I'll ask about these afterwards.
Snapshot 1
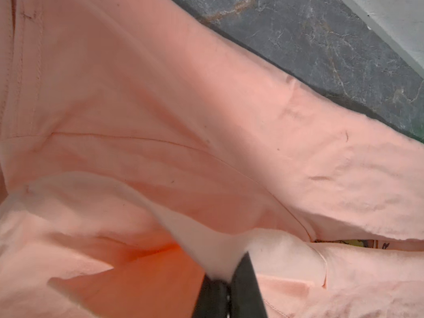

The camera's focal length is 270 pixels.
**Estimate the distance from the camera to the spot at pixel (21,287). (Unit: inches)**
Around 6.1 inches.

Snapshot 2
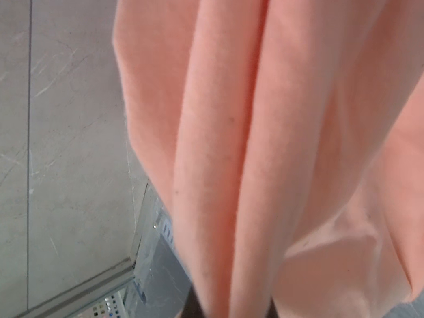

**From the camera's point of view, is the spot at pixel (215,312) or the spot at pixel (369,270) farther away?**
The spot at pixel (369,270).

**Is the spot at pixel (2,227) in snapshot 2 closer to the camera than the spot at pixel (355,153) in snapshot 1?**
Nope.

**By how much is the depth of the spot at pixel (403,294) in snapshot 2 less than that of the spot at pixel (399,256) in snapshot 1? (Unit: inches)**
5.1 inches.

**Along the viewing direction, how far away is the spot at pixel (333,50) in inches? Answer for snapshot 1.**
Around 10.9 inches.

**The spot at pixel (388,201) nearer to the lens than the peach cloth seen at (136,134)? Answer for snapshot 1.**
Nope.

